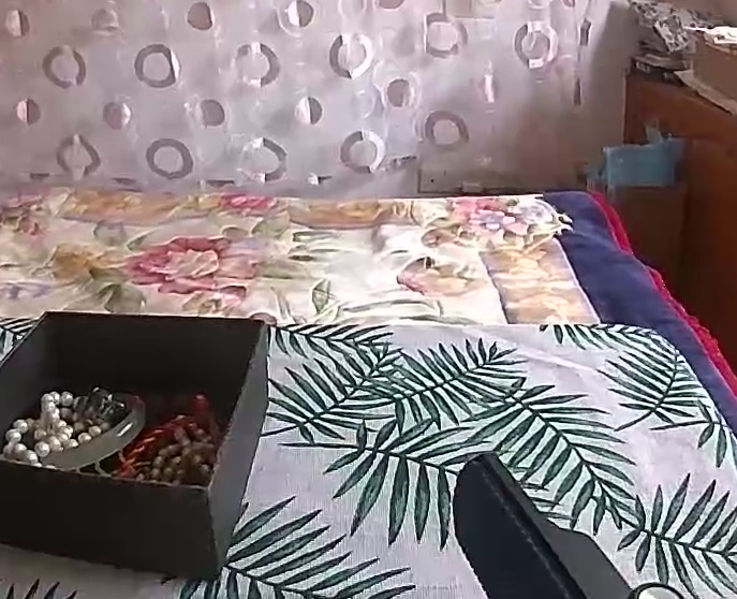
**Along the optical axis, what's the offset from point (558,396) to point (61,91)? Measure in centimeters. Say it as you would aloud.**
One hundred sixty-one centimetres

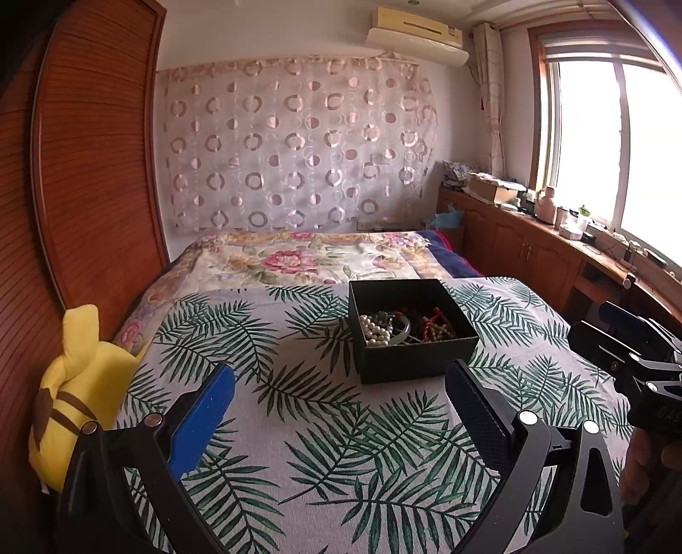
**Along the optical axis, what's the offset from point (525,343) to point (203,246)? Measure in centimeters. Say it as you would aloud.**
Ninety centimetres

